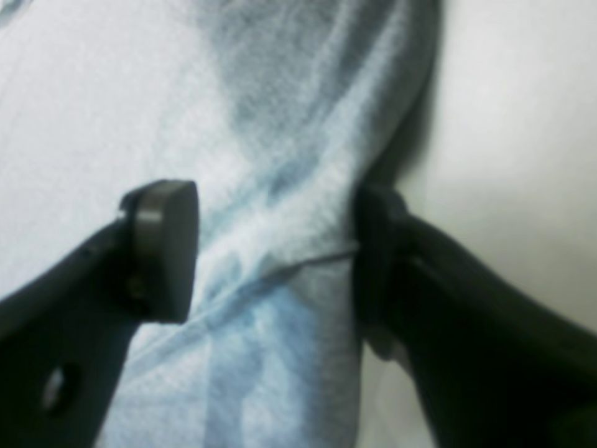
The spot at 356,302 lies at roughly 9.9 centimetres from the camera.
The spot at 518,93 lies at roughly 10.1 centimetres from the camera.
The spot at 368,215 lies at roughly 9.3 centimetres from the camera.
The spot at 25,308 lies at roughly 5.5 centimetres from the camera.
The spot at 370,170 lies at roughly 10.7 centimetres from the camera.
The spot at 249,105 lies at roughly 12.8 centimetres from the camera.
